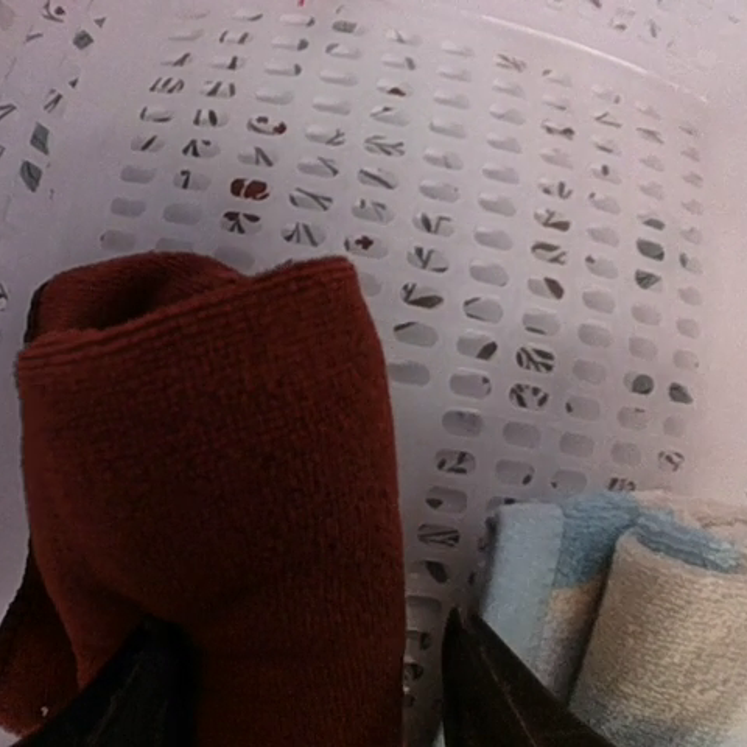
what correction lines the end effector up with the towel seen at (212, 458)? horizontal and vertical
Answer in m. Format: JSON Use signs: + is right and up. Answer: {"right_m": -0.015, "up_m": 0.043}
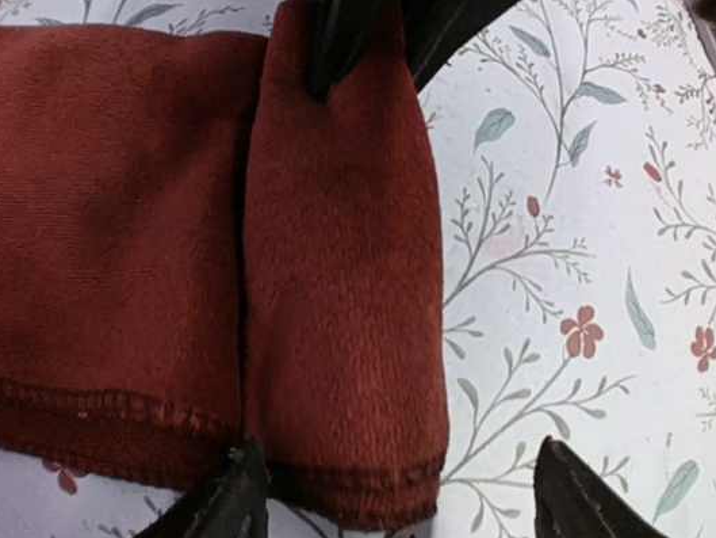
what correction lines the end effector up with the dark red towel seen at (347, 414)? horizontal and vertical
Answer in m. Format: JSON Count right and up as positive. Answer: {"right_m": -0.010, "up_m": 0.020}
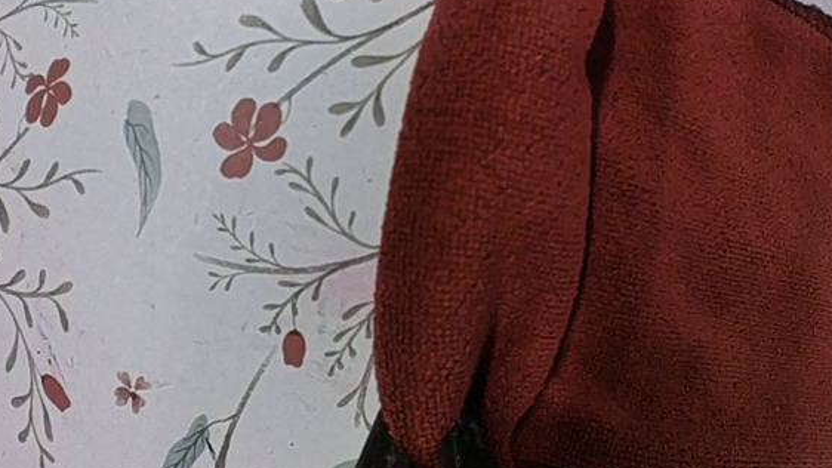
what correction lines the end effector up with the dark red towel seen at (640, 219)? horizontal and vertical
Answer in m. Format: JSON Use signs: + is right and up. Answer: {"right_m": 0.045, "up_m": 0.035}
